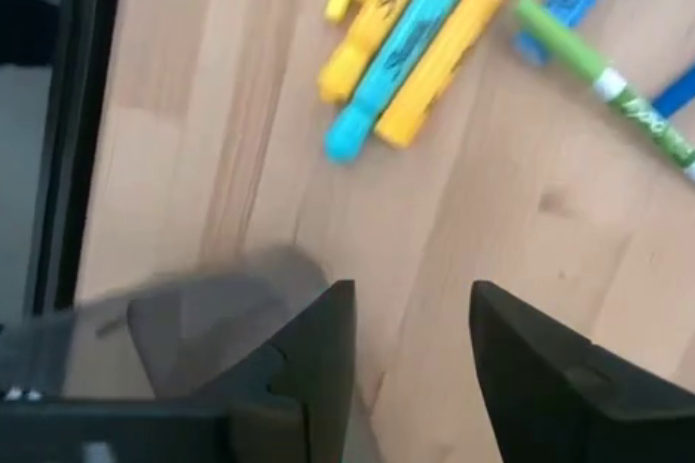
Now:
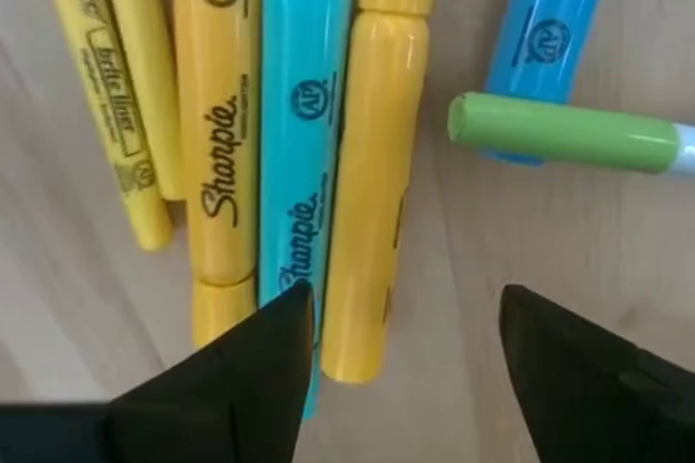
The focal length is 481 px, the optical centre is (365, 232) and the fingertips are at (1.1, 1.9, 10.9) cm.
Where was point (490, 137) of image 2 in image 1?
[528, 19]
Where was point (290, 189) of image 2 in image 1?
[423, 10]
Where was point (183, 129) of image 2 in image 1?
out of view
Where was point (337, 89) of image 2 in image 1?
out of view
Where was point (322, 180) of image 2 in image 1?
[441, 14]
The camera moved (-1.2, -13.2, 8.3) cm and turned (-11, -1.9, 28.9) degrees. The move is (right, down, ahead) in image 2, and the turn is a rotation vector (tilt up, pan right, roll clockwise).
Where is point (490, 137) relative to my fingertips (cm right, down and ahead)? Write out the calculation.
In image 1: (528, 19)
Lens distortion: small
With the camera's turn undone = (528, 19) rotated by (11, 1.9, -28.9) degrees = (402, -170)
Parallax in y = -170 − 137 = -307 px
Pixels from centre = -170 − 232 = -402 px
Depth = (focal length × move down − pixels from centre × move ahead) / parallax = (481 × (-13.2) − (-402) × 8.3) / (-307) = (-6349.2 − (-3336.6)) / (-307) = -3012.6 / (-307) = 9.8 cm
Right of the camera = (x − centre x) × depth / focal length = (490 − 365) × 9.8 / 481 = 2.5 cm
Down from the camera = (y − centre y) × depth / focal length = (137 − 232) × 9.8 / 481 = -1.9 cm
From the fingertips = (right, down, depth) − fingertips = (2.5, -1.9, 9.8) − (1.1, 1.9, 10.9) = (1.4, -3.8, -1.1) cm
Between the fingers? no
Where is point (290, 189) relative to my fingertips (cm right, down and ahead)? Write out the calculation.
In image 1: (423, 10)
Lens distortion: small
With the camera's turn undone = (423, 10) rotated by (11, 1.9, -28.9) degrees = (293, -116)
Parallax in y = -116 − 189 = -305 px
Pixels from centre = -116 − 232 = -348 px
Depth = (focal length × move down − pixels from centre × move ahead) / parallax = (481 × (-13.2) − (-348) × 8.3) / (-305) = (-6349.2 − (-2888.4)) / (-305) = -3460.8 / (-305) = 11.3 cm
Right of the camera = (x − centre x) × depth / focal length = (290 − 365) × 11.3 / 481 = -1.8 cm
Down from the camera = (y − centre y) × depth / focal length = (189 − 232) × 11.3 / 481 = -1.0 cm
From the fingertips = (right, down, depth) − fingertips = (-1.8, -1.0, 11.3) − (1.1, 1.9, 10.9) = (-2.9, -2.9, 0.4) cm
Between the fingers? no
